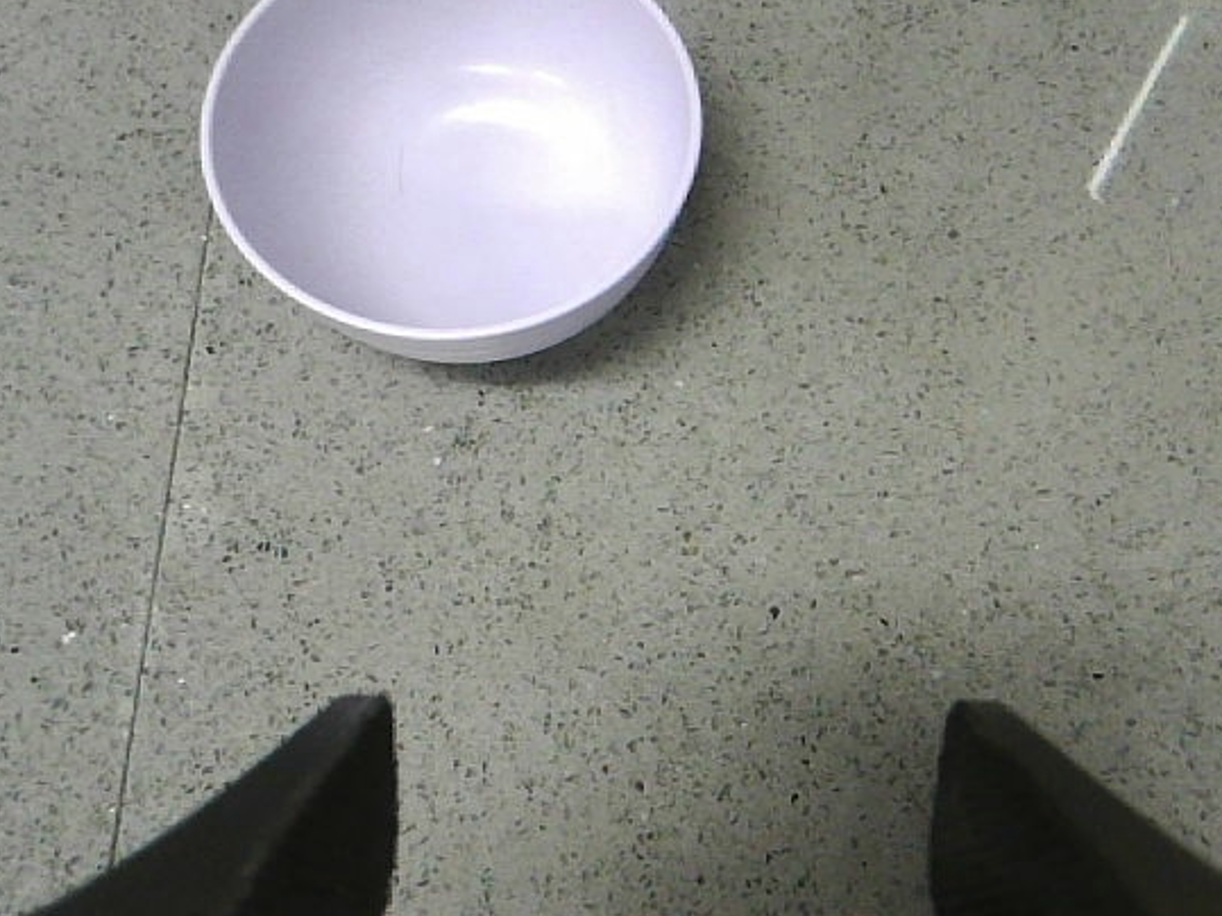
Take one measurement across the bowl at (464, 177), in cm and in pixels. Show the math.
Real span ≈ 12.7 cm
Edges: (205, 177), (694, 177)
Apparent span = 694 - 205 = 489 px
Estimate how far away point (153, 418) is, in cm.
33.3
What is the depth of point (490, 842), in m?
0.296
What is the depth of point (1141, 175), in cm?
36.9
